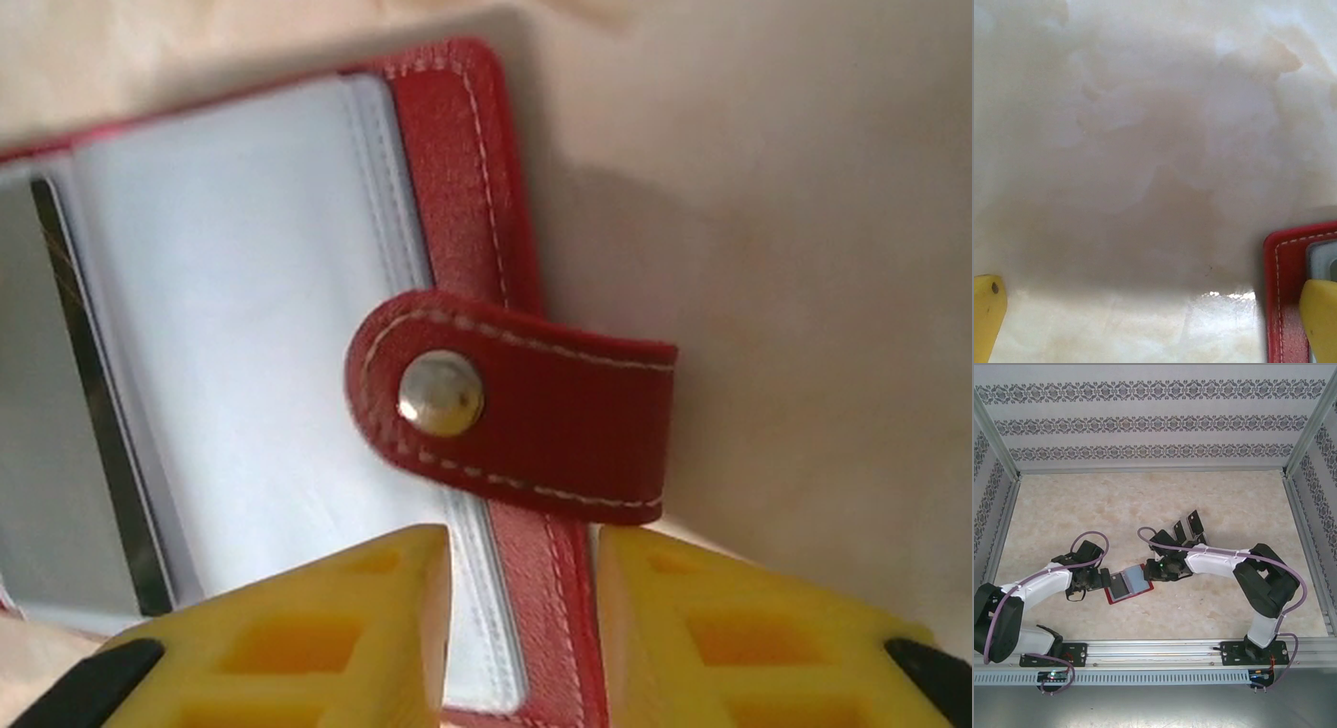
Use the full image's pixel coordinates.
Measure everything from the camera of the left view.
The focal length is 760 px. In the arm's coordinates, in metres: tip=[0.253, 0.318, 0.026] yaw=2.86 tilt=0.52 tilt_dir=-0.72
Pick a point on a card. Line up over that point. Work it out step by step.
Card: at (24, 404)
Spot straight below the gripper: (555, 526)
Offset right in the picture ≈ -0.111 m
Offset up in the picture ≈ -0.001 m
Picture right, in the arm's axes = (cos(yaw), sin(yaw)) = (cos(2.86), sin(2.86)) = (-0.961, 0.278)
Picture up, in the arm's axes = (-sin(yaw), cos(yaw)) = (-0.278, -0.961)
Move = offset right * picture right + offset up * picture up = -0.111 * (-0.961, 0.278) + (-0.001) * (-0.278, -0.961) = (0.107, -0.030) m
Goal = tip + move = (0.253, 0.318) + (0.107, -0.030) = (0.360, 0.288) m
Length of the move = sqrt(0.107^2 + (-0.030)^2) = 0.111 m
Lined up before moving (within 0.02 m)? 0.111 >= 0.02, so no
